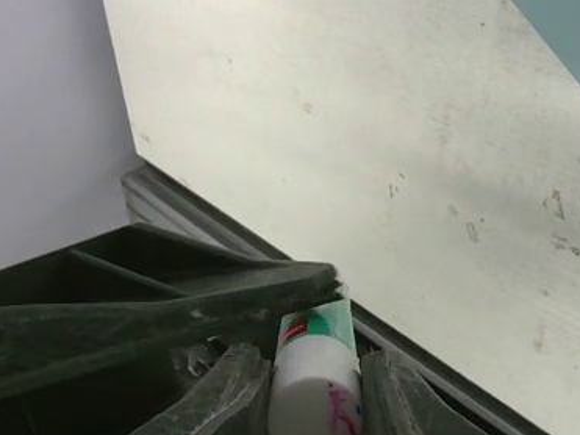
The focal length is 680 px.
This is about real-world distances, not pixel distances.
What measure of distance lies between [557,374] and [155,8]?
1.355 feet

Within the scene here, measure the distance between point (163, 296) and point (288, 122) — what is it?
31.7 cm

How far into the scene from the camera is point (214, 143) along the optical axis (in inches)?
22.60

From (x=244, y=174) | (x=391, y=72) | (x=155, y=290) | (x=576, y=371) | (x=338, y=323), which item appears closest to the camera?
(x=338, y=323)

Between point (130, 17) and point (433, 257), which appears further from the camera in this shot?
point (130, 17)

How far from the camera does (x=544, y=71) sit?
299 millimetres

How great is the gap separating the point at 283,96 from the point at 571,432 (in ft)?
0.914

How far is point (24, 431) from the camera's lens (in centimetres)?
18.0

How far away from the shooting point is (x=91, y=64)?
2.270 feet

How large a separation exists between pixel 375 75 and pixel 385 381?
0.298 m

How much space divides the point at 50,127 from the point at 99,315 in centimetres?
57.8

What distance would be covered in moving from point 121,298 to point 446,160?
23.3cm

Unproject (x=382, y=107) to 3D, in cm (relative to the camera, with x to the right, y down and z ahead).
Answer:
(5.4, -6.3, 39.4)

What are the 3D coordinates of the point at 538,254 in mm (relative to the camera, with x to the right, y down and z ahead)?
(128, 19, 340)

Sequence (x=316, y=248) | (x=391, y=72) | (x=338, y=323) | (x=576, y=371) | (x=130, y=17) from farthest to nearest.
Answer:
(x=130, y=17) > (x=316, y=248) > (x=391, y=72) > (x=576, y=371) > (x=338, y=323)

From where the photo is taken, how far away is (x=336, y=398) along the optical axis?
0.124 metres

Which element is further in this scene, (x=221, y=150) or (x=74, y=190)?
(x=74, y=190)

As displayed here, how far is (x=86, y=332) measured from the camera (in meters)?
0.158

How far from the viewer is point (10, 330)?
156 millimetres

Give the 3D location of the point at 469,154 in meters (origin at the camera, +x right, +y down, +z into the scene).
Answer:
(0.094, -0.033, 0.352)

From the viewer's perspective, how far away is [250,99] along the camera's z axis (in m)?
0.503

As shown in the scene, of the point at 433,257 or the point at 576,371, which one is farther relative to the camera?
the point at 433,257

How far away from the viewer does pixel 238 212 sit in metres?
0.588
